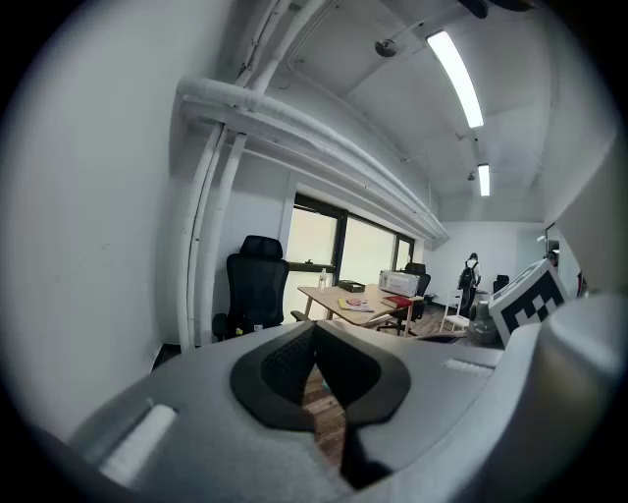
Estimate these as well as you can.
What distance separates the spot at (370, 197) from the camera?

Approximately 2.08 meters

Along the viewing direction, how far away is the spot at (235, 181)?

Approximately 1.15 meters

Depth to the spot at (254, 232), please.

Approximately 1.29 meters

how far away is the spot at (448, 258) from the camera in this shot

Approximately 3.45 meters

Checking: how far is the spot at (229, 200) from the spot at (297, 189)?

Approximately 0.79 meters

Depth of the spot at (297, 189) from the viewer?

Approximately 1.65 meters

